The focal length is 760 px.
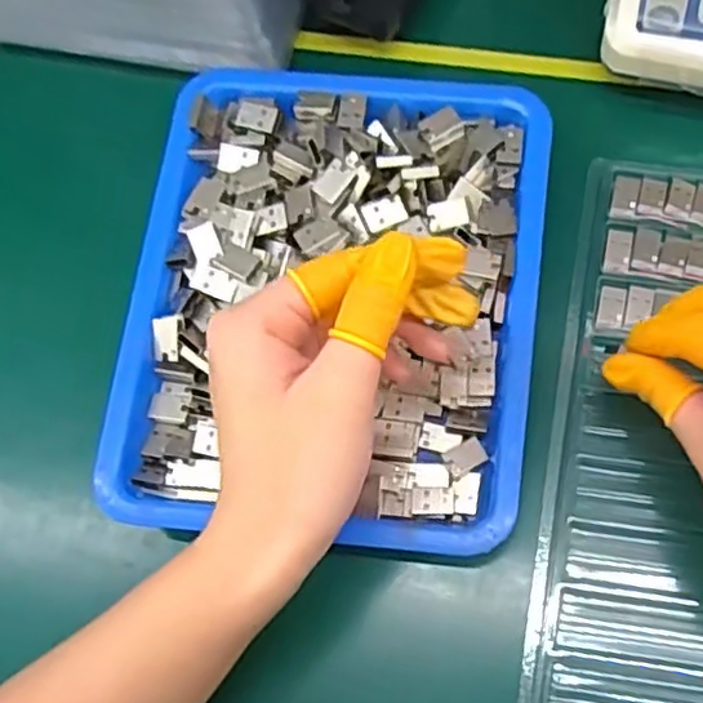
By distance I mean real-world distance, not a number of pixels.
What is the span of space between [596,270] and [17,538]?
0.929 ft

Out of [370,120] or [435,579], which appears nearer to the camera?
[435,579]

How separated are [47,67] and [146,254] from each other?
0.16 meters

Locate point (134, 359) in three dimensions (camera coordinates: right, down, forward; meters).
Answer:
(-0.089, 0.006, 0.348)

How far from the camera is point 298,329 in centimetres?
26.1

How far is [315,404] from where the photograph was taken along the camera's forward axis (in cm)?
24.3

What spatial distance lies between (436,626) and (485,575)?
0.097 ft

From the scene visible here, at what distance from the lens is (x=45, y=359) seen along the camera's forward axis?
0.42m

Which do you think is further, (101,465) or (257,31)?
(257,31)

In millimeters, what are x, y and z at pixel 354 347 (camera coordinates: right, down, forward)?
(2, 0, 249)

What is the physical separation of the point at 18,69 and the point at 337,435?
32.6cm

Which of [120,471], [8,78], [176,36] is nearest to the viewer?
[120,471]

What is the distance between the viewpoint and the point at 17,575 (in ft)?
1.13

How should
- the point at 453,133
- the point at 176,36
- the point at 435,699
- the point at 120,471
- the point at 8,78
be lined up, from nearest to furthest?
the point at 435,699, the point at 120,471, the point at 453,133, the point at 176,36, the point at 8,78

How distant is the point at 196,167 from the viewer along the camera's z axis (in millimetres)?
384

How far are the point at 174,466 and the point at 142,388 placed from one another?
3.7cm

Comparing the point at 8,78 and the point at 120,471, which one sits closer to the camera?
the point at 120,471

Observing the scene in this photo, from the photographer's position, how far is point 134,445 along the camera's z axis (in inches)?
13.27

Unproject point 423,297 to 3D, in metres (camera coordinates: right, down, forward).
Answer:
(0.027, -0.018, 0.280)

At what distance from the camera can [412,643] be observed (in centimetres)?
30.2

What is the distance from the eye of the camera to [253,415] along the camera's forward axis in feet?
0.82

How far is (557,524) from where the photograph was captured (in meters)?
0.30

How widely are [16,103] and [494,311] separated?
28.9cm
